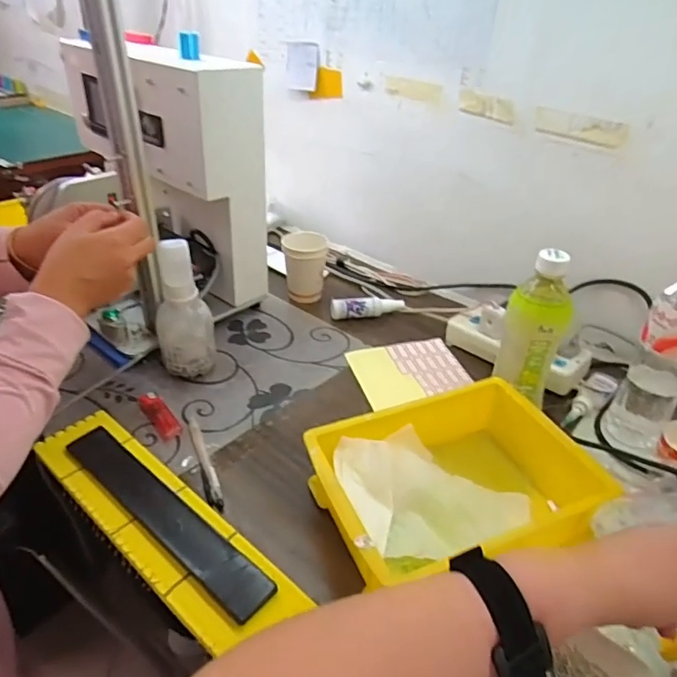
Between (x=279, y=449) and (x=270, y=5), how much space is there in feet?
2.478

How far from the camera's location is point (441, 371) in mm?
709

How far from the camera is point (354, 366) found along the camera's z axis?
714mm

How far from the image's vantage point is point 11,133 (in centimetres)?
137.7

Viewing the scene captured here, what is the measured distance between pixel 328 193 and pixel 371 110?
0.191 m

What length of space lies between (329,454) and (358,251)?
1.871 feet

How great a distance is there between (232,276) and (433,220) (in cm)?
34.8

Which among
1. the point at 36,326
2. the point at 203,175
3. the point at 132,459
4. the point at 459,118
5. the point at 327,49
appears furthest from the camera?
the point at 327,49

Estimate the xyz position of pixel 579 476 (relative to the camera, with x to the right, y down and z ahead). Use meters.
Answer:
(0.235, 0.135, 0.509)

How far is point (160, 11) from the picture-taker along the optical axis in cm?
105.8

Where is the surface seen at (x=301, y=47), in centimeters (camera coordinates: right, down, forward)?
(-6.2, -48.8, 87.6)

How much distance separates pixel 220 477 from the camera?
1.817ft

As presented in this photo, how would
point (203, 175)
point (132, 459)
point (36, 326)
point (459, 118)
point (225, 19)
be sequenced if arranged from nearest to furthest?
point (36, 326), point (132, 459), point (203, 175), point (459, 118), point (225, 19)

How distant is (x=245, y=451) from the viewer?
589 millimetres

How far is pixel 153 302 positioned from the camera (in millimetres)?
679

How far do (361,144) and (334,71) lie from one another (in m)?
0.121

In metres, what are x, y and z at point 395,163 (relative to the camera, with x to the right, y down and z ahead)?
(0.094, -0.291, 0.863)

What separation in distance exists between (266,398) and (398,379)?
17.6 cm

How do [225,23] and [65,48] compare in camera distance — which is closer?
[65,48]

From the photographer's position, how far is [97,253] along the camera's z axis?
53.7cm

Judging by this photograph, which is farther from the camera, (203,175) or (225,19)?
(225,19)

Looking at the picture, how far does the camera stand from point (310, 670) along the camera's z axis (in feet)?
0.878

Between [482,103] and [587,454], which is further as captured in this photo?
[482,103]
